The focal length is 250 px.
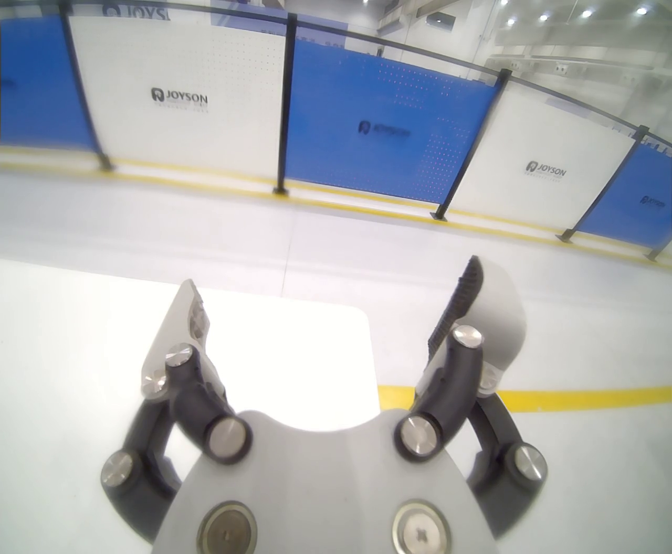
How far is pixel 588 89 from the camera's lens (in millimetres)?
1707

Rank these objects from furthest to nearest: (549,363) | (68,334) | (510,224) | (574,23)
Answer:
(510,224) → (574,23) → (549,363) → (68,334)

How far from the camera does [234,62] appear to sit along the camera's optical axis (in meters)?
1.585

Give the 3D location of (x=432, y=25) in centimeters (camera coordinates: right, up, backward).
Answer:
(67.7, 158.2, -157.2)

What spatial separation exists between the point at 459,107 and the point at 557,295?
1512mm

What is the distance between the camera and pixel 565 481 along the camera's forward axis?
877 mm

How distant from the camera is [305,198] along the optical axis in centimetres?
206.7

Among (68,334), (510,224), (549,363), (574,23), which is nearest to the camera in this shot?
(68,334)

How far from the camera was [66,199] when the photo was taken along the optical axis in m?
1.583

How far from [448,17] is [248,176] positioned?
1.793 metres

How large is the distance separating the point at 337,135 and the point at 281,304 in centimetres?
176.3

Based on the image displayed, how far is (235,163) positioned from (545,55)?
2.450 m

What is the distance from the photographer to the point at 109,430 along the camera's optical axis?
284 mm

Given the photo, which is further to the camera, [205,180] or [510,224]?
[510,224]

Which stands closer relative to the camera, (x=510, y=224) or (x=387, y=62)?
(x=387, y=62)

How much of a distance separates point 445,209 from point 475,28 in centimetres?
128.6

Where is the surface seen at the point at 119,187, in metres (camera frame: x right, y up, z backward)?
(-1.513, 0.560, -1.759)

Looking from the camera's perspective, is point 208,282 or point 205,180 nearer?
point 208,282

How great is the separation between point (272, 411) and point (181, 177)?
85.15 inches

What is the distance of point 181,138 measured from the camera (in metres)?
1.888

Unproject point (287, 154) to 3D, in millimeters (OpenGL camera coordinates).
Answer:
(-334, 868, -1969)

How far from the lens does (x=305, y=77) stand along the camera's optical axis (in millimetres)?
1652

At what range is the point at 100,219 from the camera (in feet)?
4.923
